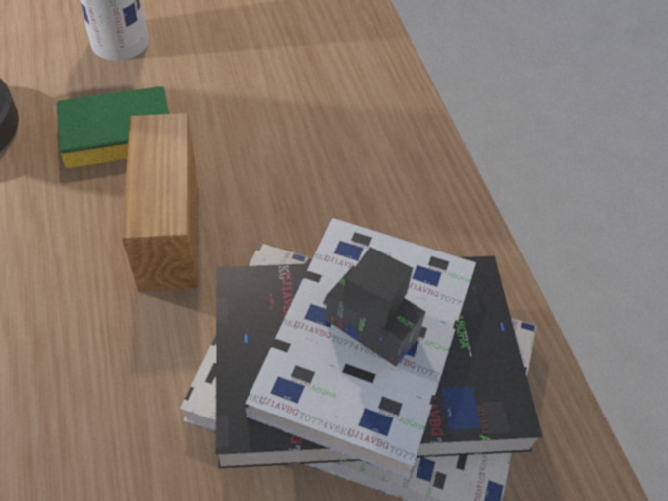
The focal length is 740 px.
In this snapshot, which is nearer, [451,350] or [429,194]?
[451,350]

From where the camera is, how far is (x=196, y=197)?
702mm

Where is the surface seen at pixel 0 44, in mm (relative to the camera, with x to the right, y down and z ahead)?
(-381, -236, 826)

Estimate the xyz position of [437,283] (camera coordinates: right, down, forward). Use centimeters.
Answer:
(8.0, 2.6, 57.1)

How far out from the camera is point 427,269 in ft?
1.897

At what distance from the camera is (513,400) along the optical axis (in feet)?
1.785

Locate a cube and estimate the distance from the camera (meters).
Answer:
(377, 286), 0.481 meters

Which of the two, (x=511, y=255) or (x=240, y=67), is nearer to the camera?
(x=511, y=255)

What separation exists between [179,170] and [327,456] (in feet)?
0.878

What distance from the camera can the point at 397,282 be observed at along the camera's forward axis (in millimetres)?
484

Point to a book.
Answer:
[347, 376]

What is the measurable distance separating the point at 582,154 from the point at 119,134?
1.368 metres

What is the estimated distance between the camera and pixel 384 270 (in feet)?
1.605

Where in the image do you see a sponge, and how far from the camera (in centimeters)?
[103,124], 72.2 centimeters

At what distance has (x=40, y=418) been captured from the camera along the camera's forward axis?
0.570m

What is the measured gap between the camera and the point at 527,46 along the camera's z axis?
2.043 m

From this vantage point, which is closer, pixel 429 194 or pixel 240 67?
pixel 429 194

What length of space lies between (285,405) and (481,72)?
1.632 m

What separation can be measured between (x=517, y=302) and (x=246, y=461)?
281 mm

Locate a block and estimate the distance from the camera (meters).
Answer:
[161, 204], 0.600 meters

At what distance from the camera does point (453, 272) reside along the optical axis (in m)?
0.578
